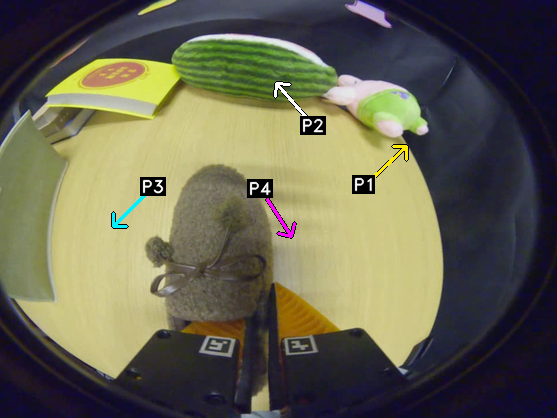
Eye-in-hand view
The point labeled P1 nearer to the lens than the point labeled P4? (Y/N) N.
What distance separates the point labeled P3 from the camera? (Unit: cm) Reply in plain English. The depth of the point labeled P3 is 14.8 cm.
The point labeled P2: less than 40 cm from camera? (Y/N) Y.
